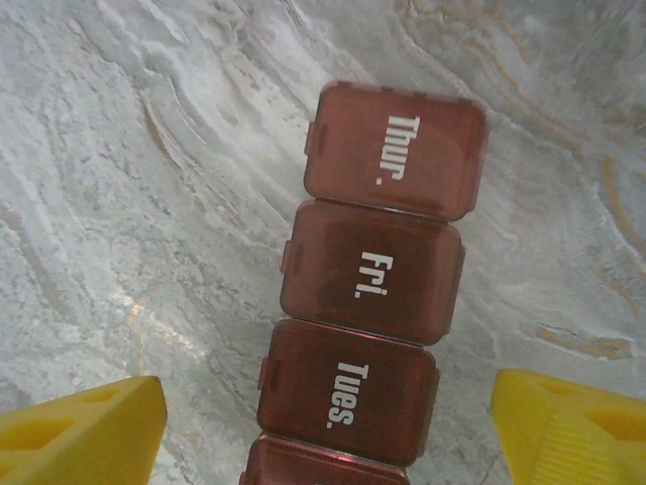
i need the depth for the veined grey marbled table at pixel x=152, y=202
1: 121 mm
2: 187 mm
1
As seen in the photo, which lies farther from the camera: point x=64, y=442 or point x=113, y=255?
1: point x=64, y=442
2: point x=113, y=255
2
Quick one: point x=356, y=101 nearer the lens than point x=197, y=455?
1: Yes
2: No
1
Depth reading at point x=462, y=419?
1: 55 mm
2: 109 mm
2
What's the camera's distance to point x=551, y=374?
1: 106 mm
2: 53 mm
1
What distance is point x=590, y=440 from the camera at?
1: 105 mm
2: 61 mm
2
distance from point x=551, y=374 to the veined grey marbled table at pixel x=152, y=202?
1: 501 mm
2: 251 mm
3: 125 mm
3
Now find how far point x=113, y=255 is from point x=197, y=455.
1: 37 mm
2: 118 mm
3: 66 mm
3
